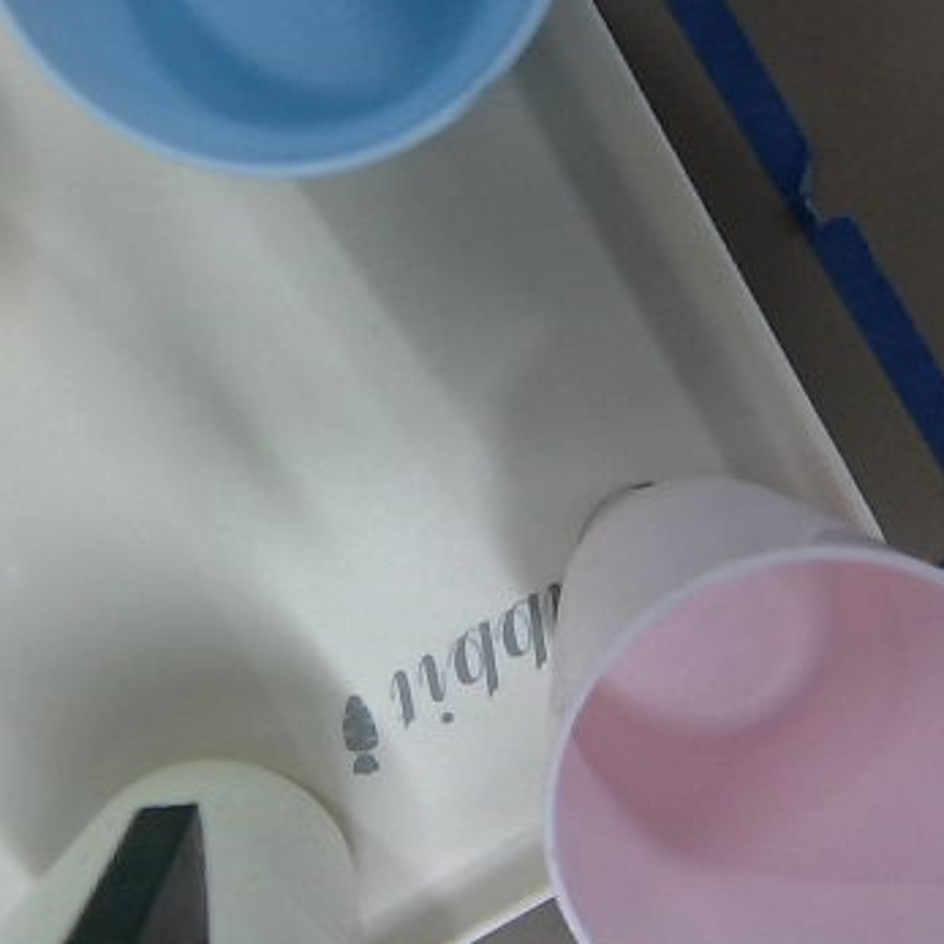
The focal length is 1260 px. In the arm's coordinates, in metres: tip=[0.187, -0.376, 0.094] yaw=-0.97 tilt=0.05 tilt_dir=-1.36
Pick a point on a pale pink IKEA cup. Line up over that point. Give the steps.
Pale pink IKEA cup: at (793, 703)
Where the gripper would land: (568, 772)
Gap right in the picture ≈ 0.054 m
Gap up in the picture ≈ -0.024 m, after correcting for the viewing angle (in raw pixels, the point is above the landing spot)
Picture right, in the arm's axes = (cos(yaw), sin(yaw)) = (cos(-0.97), sin(-0.97)) = (0.565, -0.825)
Picture up, in the arm's axes = (-sin(yaw), cos(yaw)) = (0.825, 0.565)
Move = gap right × picture right + gap up × picture up = 0.054 × (0.565, -0.825) + (-0.024) × (0.825, 0.565) = (0.011, -0.058) m
Goal = tip + move = (0.187, -0.376) + (0.011, -0.058) = (0.198, -0.434) m
Distance to move = √(0.011² + (-0.058)²) = 0.059 m
Lined up before the move (within 0.02 m)? 0.059 ≥ 0.02, so no
